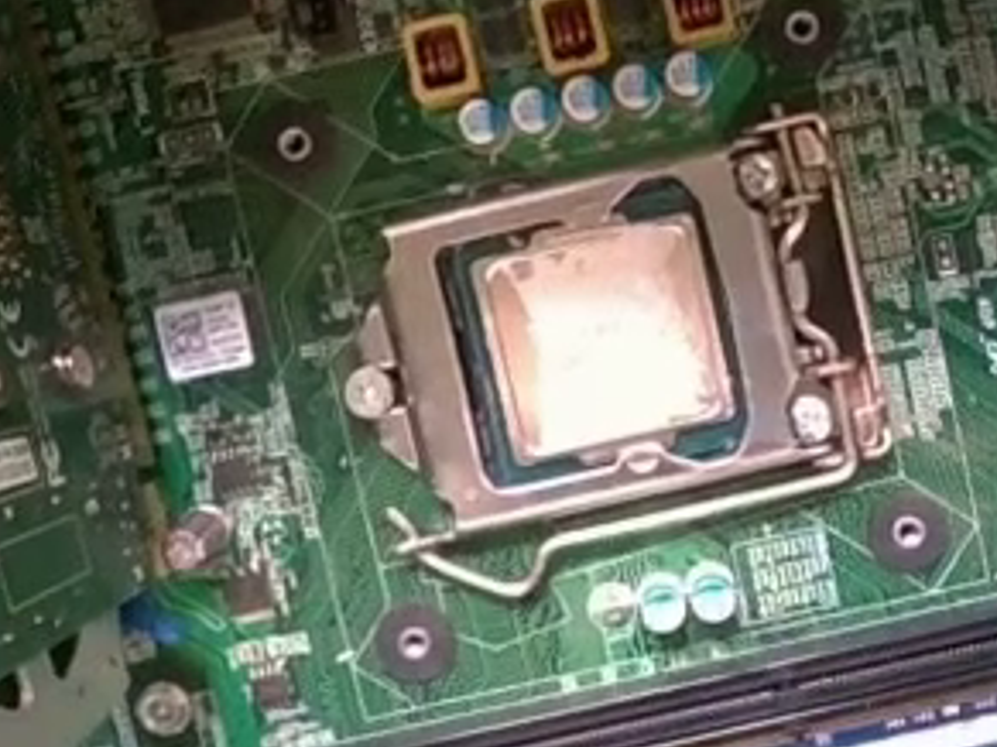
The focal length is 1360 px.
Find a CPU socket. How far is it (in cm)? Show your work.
Location: (591, 347)
Opposite edges: (379, 432), (861, 298)
Apparent size = √((861 − 379)² + (432 − 298)²) = 500 px
Physical size ≈ 7.3 cm
Depth = focal length × physical size / apparent size = 1360 × 7.3 / 500 = 19.9 cm
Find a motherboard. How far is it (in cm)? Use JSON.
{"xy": [447, 121], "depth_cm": 19.6}
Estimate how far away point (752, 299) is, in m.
0.194
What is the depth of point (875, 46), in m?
0.195
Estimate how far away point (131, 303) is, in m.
0.199
